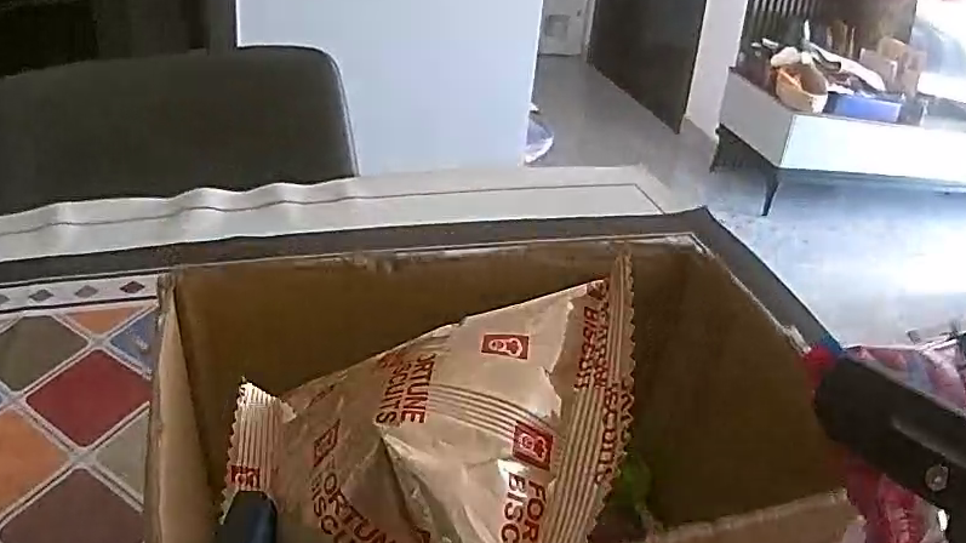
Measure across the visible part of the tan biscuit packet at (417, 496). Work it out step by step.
Physical size ~ 5.1 cm
Opposite edges: (278, 526), (624, 453)
Size in the image = sqrt((624 - 278)**2 + (526 - 453)**2) = 354 px
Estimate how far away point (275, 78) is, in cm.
67.6
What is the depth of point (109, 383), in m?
0.45
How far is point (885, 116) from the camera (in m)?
2.08
